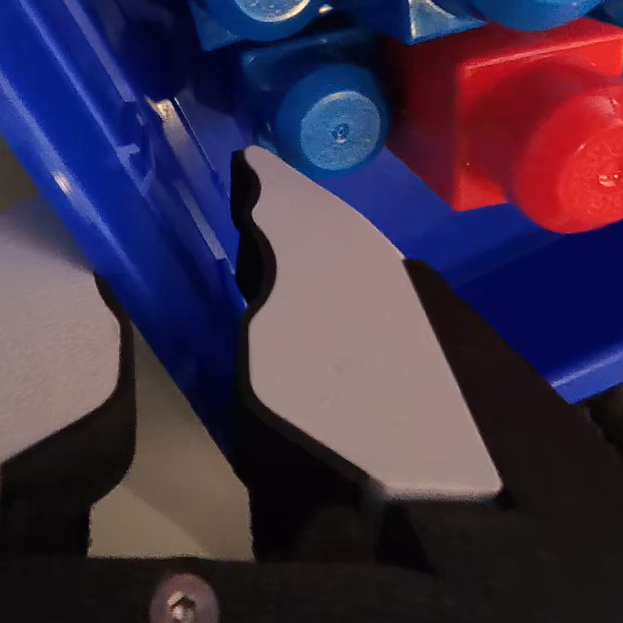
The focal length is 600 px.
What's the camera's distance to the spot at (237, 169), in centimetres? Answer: About 11.8 cm.
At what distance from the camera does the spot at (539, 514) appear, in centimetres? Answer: 7.2 cm or so.
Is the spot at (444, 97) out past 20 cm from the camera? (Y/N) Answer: N
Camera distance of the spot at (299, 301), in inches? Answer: 3.5 in, roughly.
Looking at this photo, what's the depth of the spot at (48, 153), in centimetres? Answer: It's 7.5 cm away.
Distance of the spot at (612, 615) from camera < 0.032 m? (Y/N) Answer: N
